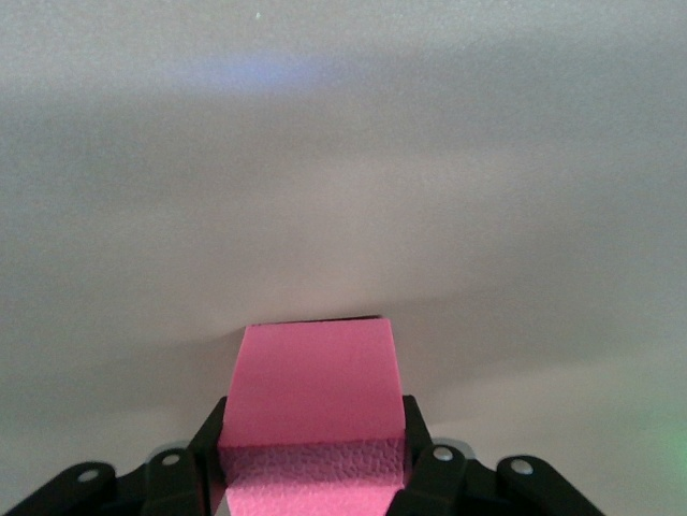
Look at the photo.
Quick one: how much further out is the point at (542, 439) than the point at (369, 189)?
7.9 centimetres.
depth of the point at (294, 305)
17.1 centimetres.
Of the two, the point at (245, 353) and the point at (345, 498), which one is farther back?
The point at (245, 353).
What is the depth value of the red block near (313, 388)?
13.8 centimetres.
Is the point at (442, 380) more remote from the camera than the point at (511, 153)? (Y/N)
Y.
